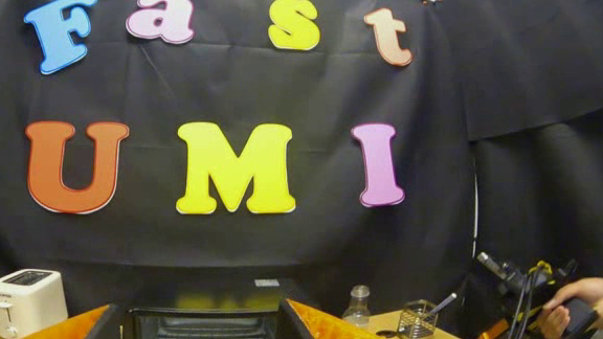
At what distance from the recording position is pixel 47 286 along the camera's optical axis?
0.493 metres

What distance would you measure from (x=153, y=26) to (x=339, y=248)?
0.918 meters

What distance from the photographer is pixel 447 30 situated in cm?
124.0

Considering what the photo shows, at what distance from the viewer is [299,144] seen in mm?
940

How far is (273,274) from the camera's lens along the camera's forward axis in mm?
833

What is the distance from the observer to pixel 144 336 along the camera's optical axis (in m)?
0.425

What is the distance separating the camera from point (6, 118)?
0.638 meters

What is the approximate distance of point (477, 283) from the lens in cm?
97.3

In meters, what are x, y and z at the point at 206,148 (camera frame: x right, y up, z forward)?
(-0.247, 0.064, 0.849)

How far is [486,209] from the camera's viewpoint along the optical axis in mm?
1028

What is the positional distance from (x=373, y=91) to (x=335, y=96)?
146 mm

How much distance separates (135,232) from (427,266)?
879 millimetres

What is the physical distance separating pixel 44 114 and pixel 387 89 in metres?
1.067

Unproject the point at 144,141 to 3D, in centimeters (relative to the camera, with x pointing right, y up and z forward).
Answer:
(-40.7, 8.4, 80.4)

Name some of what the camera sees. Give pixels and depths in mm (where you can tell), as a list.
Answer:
- toaster [26, 302]: 413 mm
- wire rack [416, 321]
- bottle [358, 307]: 591 mm

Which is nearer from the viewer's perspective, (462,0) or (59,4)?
(59,4)

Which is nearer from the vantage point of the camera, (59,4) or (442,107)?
(59,4)

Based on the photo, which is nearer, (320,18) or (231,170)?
(231,170)
